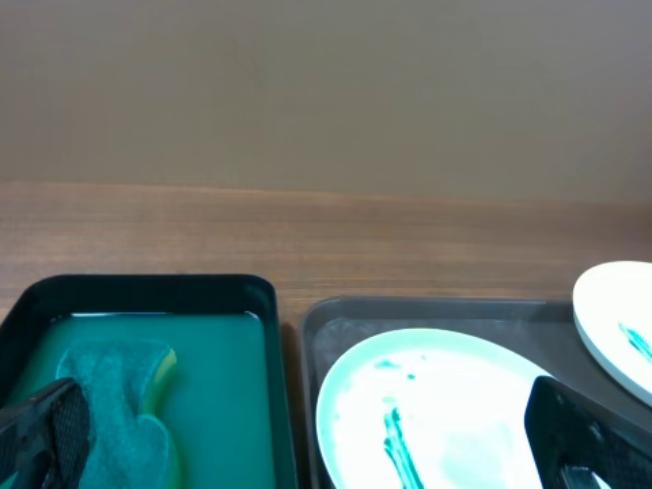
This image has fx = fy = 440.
The left/right displacement of the green sponge @ (118,368) relative to the tool tip is 11.7 centimeters left.
The smeared plate @ (438,374) lies ahead of the gripper tips, along the gripper axis, by 18.3 centimeters.
Lining my fingers up with the smeared plate @ (438,374) takes a sideways move of 9.7 centimeters right.
